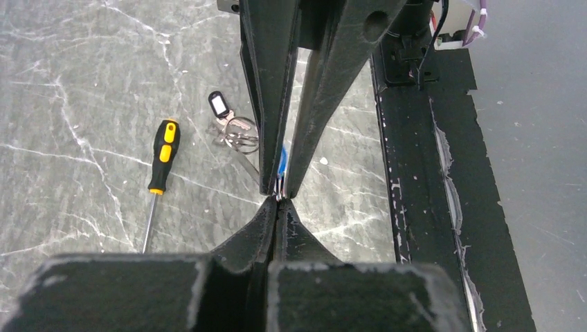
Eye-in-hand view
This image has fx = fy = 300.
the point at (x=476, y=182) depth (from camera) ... 33.9 cm
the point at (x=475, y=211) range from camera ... 32.9 cm
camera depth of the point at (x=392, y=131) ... 37.8 cm
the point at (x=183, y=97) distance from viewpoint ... 44.6 cm
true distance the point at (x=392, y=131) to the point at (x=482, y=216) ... 13.9 cm
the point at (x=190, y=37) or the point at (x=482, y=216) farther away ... the point at (x=190, y=37)
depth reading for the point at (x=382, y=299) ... 3.1 cm
